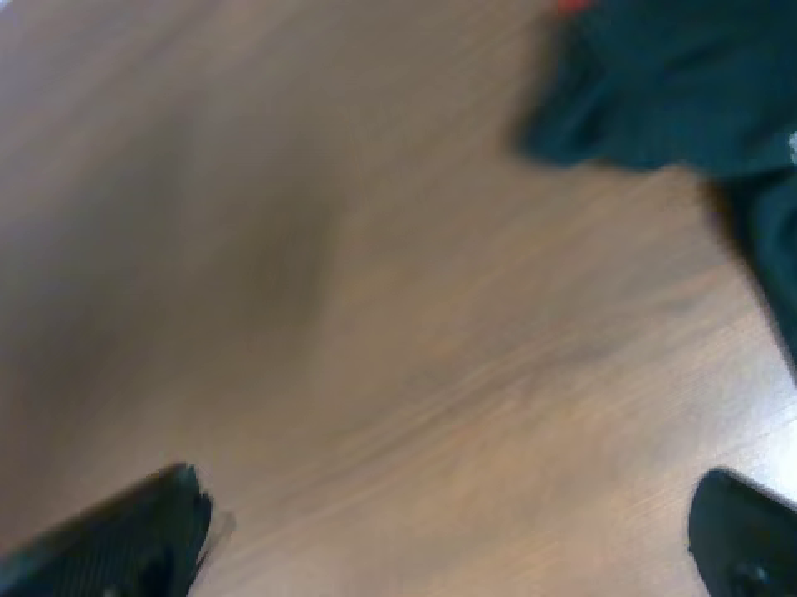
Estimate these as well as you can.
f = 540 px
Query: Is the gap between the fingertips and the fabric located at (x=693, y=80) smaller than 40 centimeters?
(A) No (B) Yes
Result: B
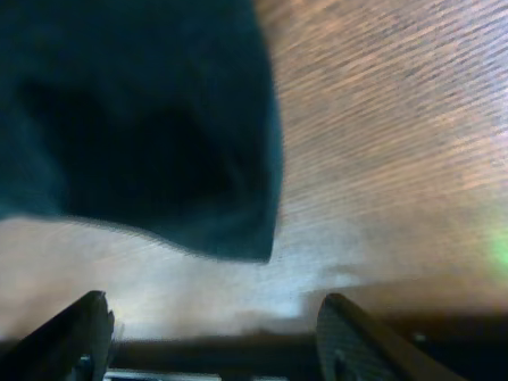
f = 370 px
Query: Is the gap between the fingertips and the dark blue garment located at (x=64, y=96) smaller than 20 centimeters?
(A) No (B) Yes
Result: B
